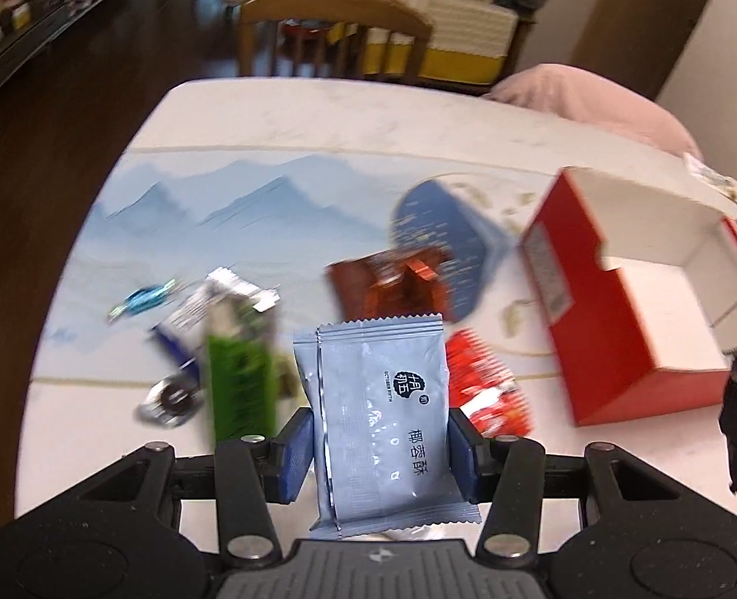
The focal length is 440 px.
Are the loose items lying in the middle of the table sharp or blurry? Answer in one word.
Blurry
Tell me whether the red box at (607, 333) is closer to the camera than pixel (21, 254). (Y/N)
Y
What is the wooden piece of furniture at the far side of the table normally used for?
Sitting on
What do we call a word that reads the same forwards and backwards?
A word that reads the same in both directions is called a palindrome.
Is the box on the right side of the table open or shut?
Open
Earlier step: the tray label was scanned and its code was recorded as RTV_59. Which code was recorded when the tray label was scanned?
RTV_59
